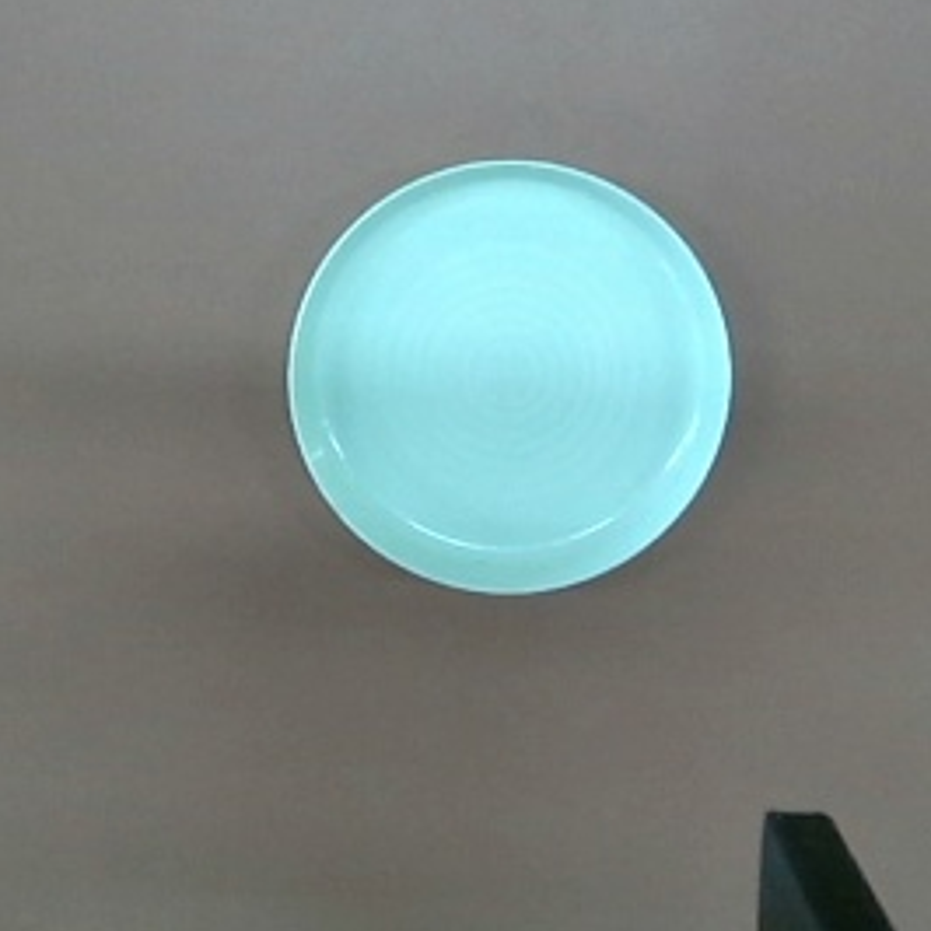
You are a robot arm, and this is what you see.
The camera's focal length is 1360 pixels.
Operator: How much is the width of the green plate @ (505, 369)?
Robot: 18.4 centimeters
